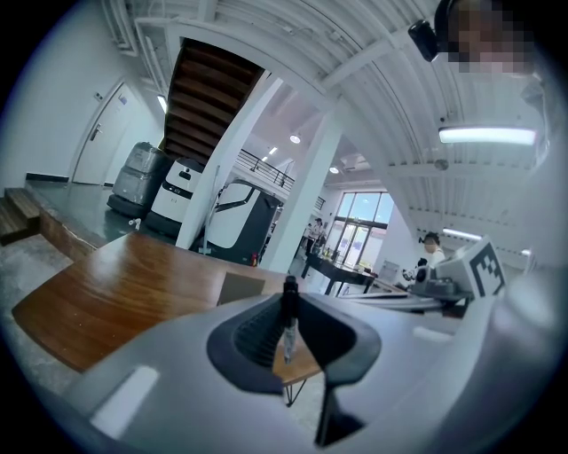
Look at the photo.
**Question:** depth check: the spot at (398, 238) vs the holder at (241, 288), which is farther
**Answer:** The spot at (398, 238)

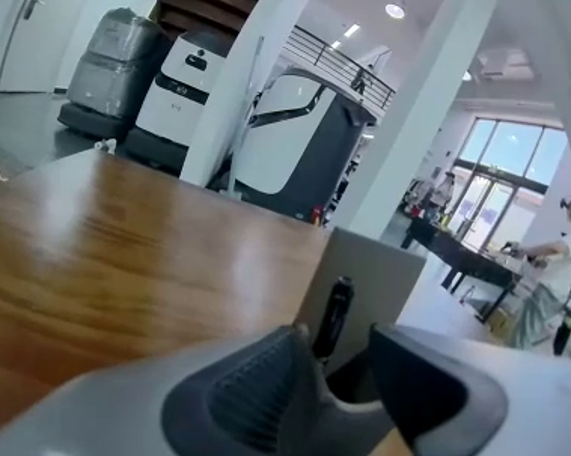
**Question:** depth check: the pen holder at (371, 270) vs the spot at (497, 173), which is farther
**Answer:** The spot at (497, 173)

